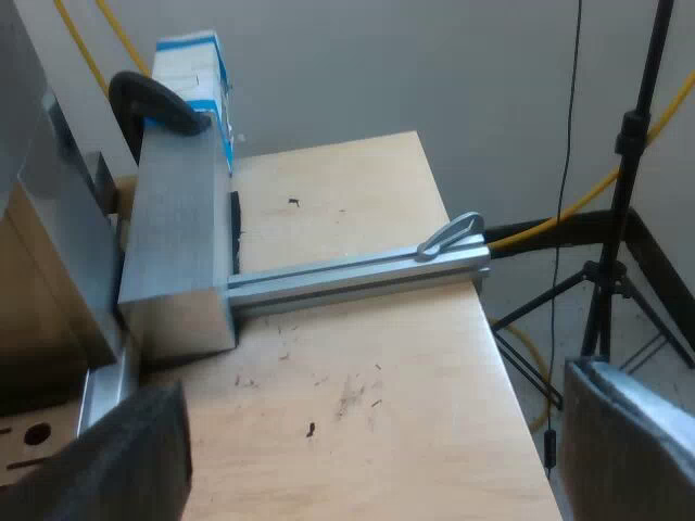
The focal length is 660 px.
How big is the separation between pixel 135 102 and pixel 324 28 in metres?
0.64

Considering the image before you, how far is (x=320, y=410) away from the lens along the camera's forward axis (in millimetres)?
536

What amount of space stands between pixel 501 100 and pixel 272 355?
985mm

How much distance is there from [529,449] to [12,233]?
0.39m

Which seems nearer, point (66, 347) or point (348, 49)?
point (66, 347)

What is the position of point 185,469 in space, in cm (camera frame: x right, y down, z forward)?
(-2.7, 3.1, 10.6)

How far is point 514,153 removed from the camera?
4.859 feet

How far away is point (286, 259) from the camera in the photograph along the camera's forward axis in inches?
26.52

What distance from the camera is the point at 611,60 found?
1355 millimetres

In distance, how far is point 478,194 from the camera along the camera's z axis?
154.3 centimetres

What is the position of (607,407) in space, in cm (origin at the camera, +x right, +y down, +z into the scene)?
(3.4, 1.9, 9.2)

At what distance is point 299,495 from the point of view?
0.48m

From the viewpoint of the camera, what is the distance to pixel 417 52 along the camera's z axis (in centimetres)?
128.9

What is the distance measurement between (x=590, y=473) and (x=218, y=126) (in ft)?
2.24

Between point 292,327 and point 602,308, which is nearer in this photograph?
point 292,327

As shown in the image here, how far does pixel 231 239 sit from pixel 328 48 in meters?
0.70

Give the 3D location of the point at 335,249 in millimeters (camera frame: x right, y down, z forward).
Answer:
(-23, -24, 679)

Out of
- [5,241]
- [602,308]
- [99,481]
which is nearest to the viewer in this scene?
[99,481]

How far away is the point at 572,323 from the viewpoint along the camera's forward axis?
161.1 centimetres

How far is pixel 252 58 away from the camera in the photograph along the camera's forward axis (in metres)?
1.25

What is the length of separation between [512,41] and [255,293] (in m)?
0.93

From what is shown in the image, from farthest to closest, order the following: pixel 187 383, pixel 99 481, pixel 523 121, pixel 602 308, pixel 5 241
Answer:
1. pixel 523 121
2. pixel 602 308
3. pixel 187 383
4. pixel 5 241
5. pixel 99 481

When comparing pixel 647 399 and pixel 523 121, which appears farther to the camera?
pixel 523 121
